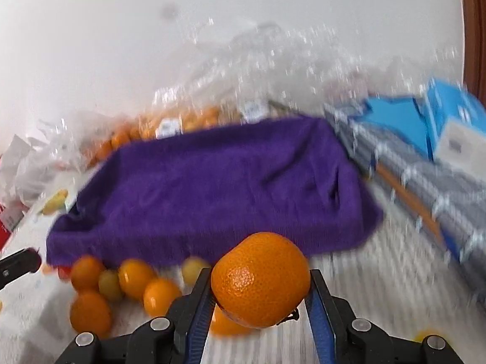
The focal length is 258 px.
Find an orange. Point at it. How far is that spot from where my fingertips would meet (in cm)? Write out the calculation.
Where the fingertips would meet: at (262, 281), depth ≈ 12.9 cm
Orange: at (261, 280), depth ≈ 9.4 cm
Ahead = object depth − fingertip depth = 9.4 − 12.9 = -3.5 cm
Right of the fingertips ≈ -0.1 cm
Down from the fingertips ≈ -1.1 cm
Straight-line distance = √(ahead² + right² + down²) = √((-3.5)² + (-0.1)² + (-1.1)²) = 3.7 cm
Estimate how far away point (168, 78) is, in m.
0.450
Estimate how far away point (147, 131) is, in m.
0.445
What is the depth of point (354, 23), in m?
0.370
